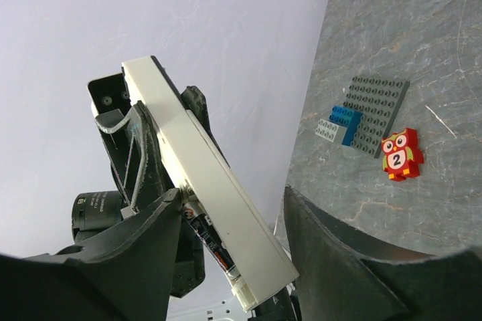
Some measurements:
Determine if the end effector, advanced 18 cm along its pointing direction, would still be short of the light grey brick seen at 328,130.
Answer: yes
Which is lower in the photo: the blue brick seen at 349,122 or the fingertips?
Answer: the fingertips
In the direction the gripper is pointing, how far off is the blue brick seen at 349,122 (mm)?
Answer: roughly 298 mm
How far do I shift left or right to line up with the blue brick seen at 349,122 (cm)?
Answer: right 20.6 cm
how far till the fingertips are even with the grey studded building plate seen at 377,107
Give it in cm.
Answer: roughly 29.4 cm
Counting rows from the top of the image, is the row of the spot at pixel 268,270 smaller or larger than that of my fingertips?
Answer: larger
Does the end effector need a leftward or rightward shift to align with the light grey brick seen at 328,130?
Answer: right
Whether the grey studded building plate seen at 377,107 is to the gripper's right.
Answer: yes
